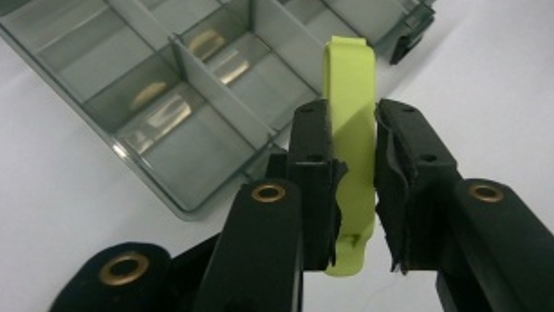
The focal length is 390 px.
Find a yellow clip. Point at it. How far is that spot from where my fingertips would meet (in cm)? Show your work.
Where the fingertips would meet: at (344, 132), depth: about 10.8 cm
Yellow clip: at (349, 55), depth: about 9.6 cm
Forward = object depth - fingertip depth = 9.6 - 10.8 = -1.2 cm
Right of the fingertips: about 0.1 cm
Down from the fingertips: about -1.9 cm
Distance = sqrt(forward^2 + right^2 + down^2) = sqrt((-1.2)^2 + 0.1^2 + (-1.9)^2) = 2.2 cm
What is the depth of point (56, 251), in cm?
17.8
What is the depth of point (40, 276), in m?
0.174
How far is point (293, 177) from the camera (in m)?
0.077
